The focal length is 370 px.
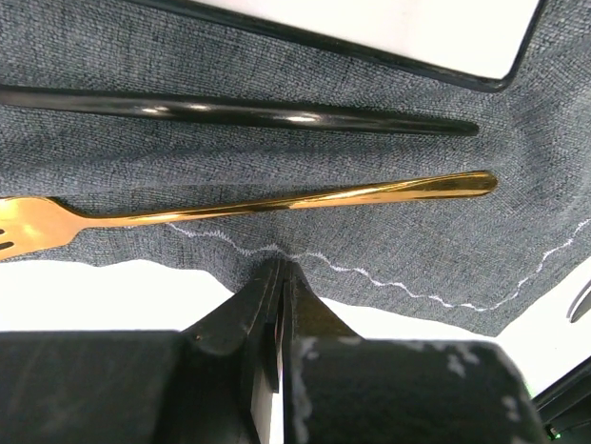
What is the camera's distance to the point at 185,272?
15.3cm

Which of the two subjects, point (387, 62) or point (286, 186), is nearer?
point (387, 62)

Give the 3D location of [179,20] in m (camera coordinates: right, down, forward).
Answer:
(-0.029, -0.051, 0.093)

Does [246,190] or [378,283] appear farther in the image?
[378,283]

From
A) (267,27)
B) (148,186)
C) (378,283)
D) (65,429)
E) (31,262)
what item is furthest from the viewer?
(378,283)

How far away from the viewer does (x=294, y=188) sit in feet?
0.434

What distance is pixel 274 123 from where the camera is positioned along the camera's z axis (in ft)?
0.368

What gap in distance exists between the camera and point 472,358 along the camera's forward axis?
0.106 feet

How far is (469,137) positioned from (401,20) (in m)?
0.057

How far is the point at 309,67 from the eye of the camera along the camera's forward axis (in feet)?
0.346

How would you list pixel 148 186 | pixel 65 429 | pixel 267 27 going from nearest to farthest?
pixel 65 429 < pixel 267 27 < pixel 148 186

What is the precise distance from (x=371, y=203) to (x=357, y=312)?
0.068 meters

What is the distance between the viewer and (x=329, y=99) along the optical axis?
11.3 centimetres

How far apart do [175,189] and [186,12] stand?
0.183 feet

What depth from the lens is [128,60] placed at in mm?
99

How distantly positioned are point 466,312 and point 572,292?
0.064 m

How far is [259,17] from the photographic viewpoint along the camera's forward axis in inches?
3.41

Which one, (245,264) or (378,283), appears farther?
(378,283)

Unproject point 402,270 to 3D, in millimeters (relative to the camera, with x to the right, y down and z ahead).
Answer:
(49, 22, 170)

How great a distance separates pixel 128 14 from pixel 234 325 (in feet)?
0.261

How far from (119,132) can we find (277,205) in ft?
0.182

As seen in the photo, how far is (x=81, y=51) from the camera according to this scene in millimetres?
96

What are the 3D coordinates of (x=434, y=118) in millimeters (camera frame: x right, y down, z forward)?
(46, -34, 122)
